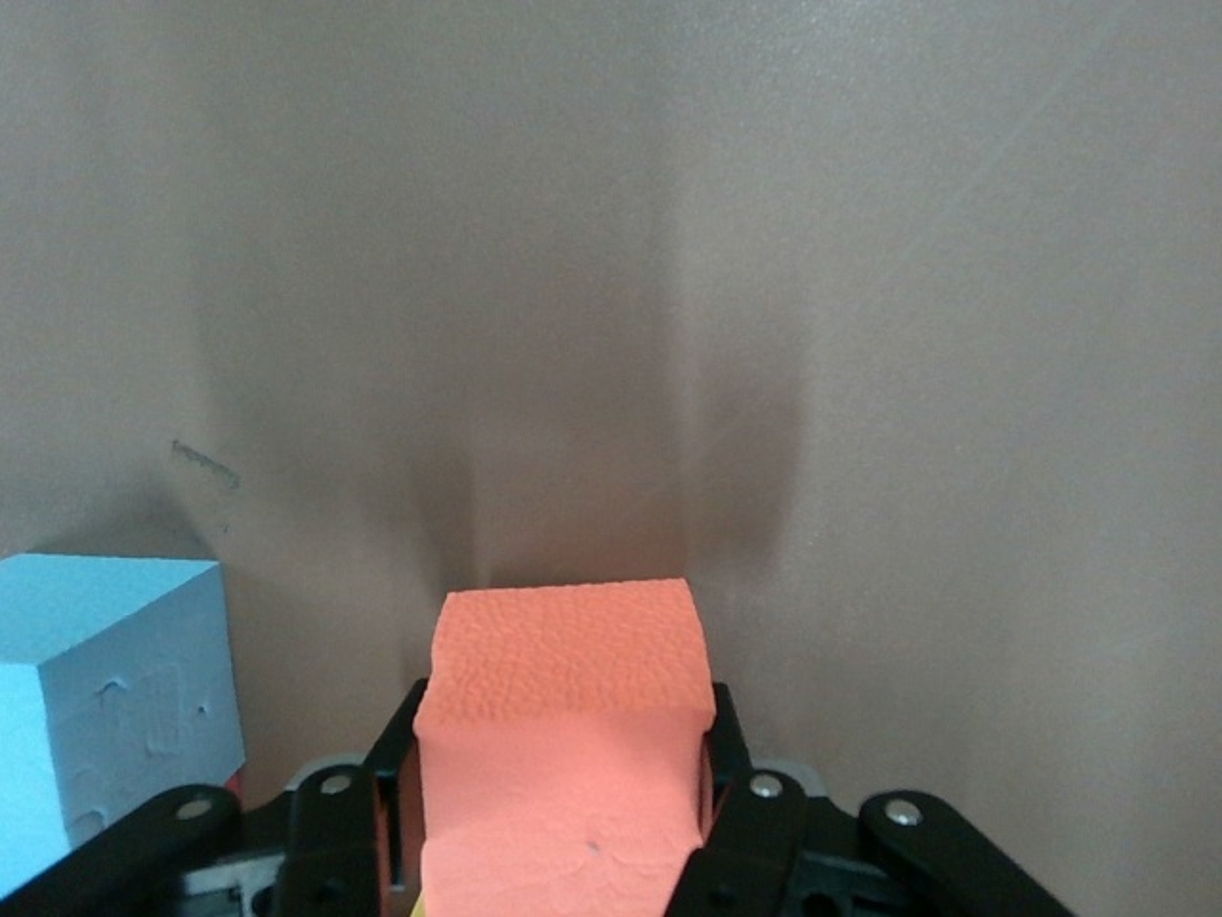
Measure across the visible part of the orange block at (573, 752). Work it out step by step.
Actual size: about 5.0 cm
Edges: (422, 760), (701, 746)
Size in the image = sqrt((701 - 422)^2 + (760 - 746)^2) = 279 px
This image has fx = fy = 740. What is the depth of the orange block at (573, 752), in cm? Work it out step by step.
Depth = focal length * actual size / size in the image = 740 * 5.0 / 279 = 13.3 cm
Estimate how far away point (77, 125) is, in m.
0.174
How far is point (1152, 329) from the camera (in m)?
0.165
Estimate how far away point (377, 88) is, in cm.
16.7
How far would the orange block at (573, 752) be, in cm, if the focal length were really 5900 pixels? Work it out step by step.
Depth = focal length * actual size / size in the image = 5900 * 5.0 / 279 = 105.7 cm
